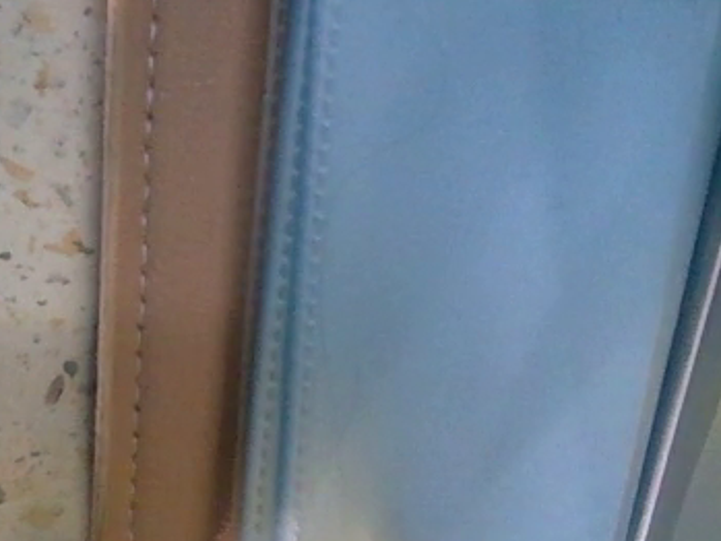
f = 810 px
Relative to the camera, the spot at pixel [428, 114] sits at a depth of 8 centimeters.
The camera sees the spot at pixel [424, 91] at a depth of 8 centimeters.
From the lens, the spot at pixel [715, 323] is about 11 centimeters away.
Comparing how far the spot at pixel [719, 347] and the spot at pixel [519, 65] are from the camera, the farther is the spot at pixel [719, 347].
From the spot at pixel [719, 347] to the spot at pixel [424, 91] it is 6 centimeters.
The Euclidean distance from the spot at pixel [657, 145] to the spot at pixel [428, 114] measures 3 centimeters.
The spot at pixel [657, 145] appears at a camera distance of 10 centimeters.
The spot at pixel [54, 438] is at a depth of 8 centimeters.
